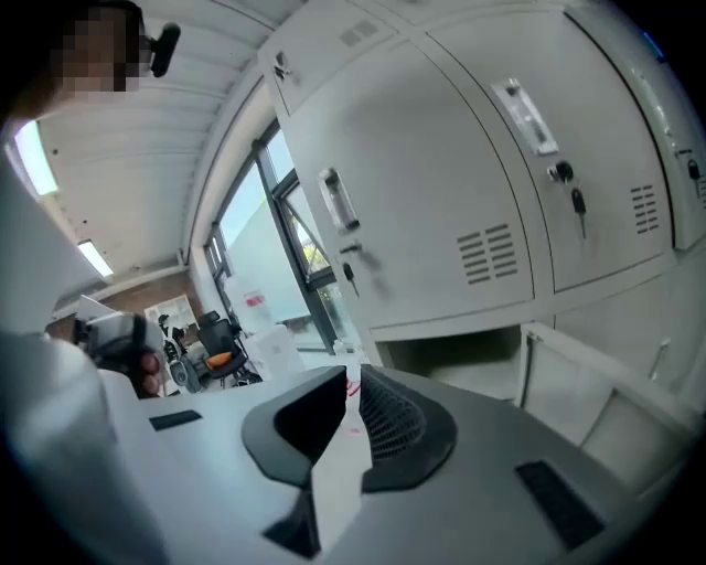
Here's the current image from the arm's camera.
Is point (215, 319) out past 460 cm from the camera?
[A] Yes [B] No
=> B
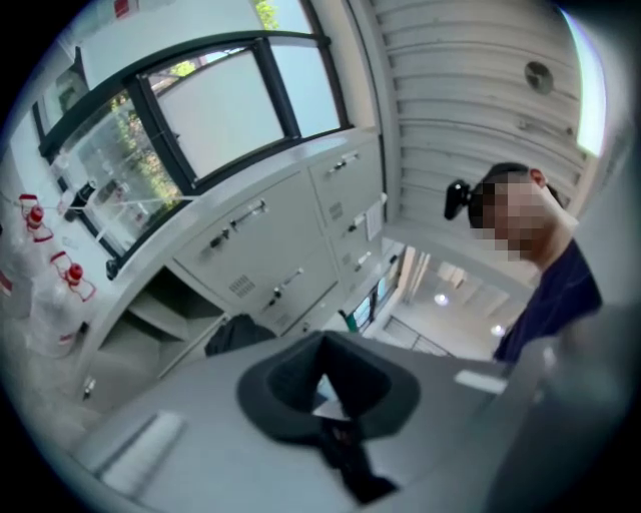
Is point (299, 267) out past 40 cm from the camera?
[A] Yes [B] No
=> A
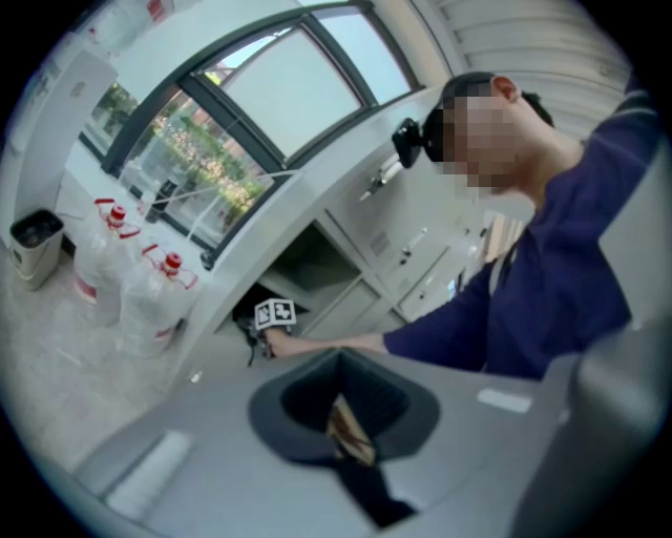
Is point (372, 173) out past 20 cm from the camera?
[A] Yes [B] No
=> A
